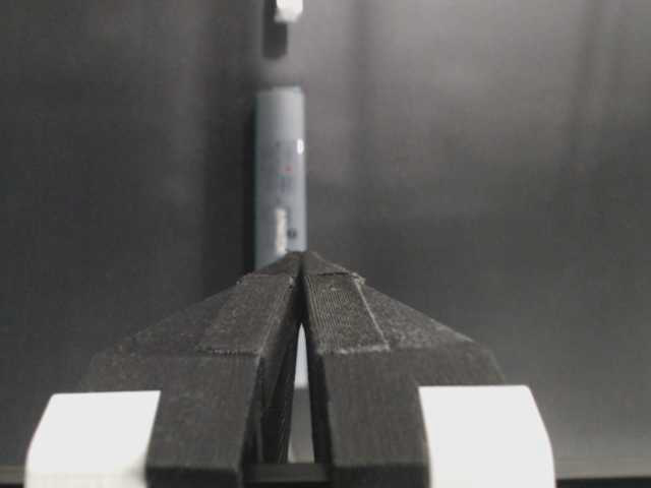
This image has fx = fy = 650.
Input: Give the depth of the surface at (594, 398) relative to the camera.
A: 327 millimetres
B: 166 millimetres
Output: A: 327 millimetres
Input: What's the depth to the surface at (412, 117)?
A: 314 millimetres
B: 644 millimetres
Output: A: 314 millimetres
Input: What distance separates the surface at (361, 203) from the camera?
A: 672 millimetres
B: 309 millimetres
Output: B: 309 millimetres
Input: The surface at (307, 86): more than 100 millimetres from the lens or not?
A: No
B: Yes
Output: B: Yes
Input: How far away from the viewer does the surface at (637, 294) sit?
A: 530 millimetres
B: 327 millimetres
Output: B: 327 millimetres
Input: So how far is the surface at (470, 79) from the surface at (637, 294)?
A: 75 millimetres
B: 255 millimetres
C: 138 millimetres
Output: C: 138 millimetres
